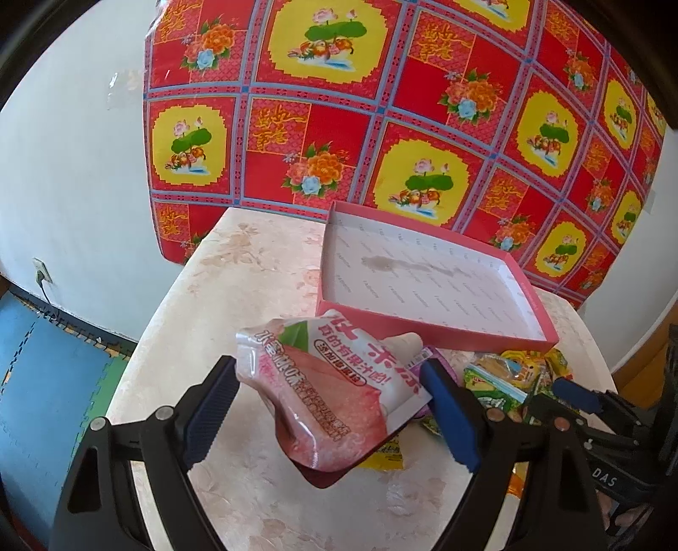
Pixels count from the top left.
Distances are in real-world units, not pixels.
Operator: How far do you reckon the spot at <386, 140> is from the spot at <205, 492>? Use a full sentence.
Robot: The real-world distance between the spot at <386, 140> and the spot at <205, 492> is approximately 13.5 in.
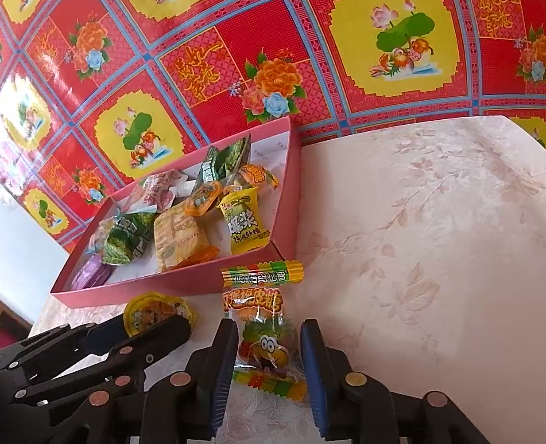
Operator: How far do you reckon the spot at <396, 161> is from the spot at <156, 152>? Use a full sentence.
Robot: The real-world distance between the spot at <396, 161> and the spot at <156, 152> is approximately 10.2 in.
